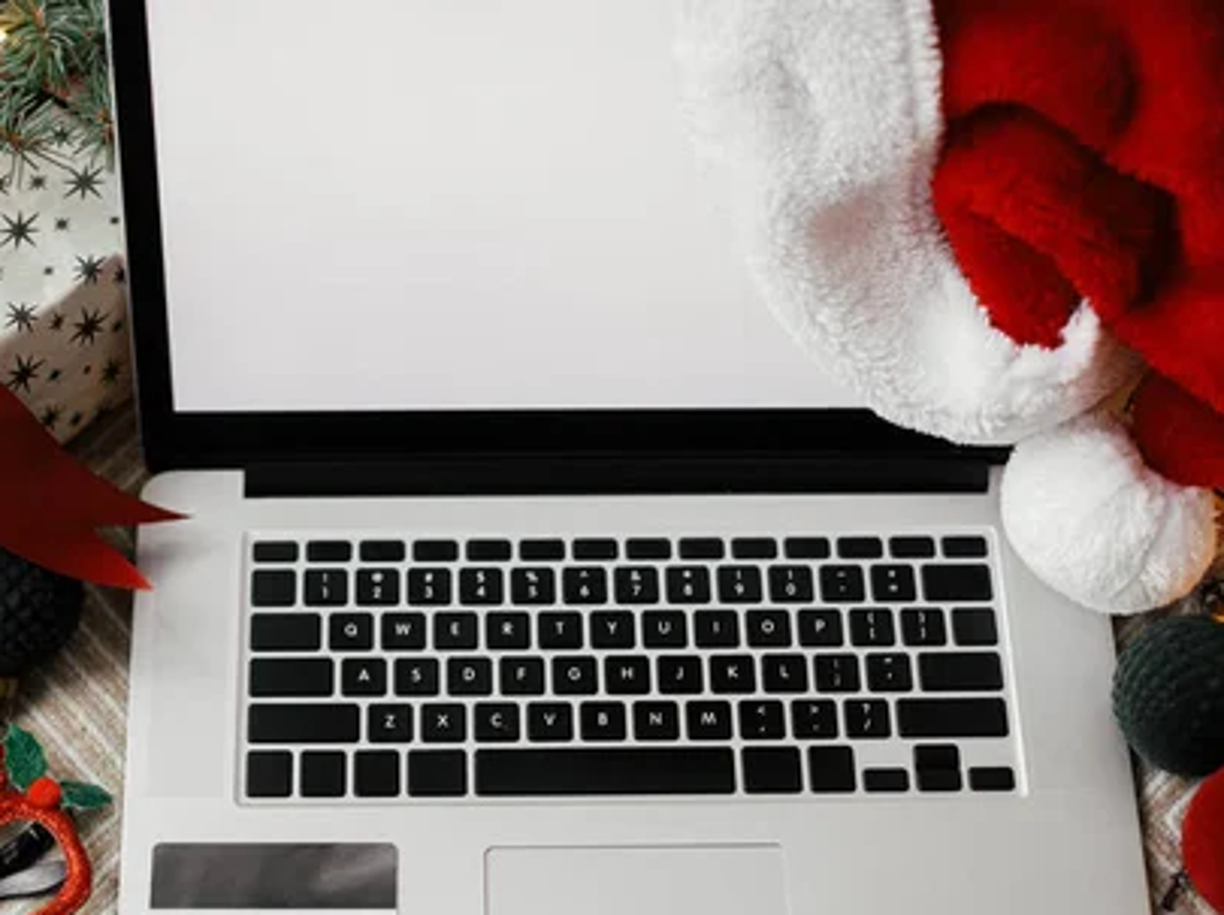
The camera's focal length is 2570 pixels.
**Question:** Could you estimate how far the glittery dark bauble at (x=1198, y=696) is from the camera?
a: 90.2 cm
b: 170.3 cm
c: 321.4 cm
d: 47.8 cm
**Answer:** a

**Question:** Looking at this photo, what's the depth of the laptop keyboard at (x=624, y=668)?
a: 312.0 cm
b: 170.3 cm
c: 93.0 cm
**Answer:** c

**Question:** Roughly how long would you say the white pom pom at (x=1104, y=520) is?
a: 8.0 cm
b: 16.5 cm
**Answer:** a

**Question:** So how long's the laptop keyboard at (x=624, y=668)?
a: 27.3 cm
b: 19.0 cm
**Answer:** a

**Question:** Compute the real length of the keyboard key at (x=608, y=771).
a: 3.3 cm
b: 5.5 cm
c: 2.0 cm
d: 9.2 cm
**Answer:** d

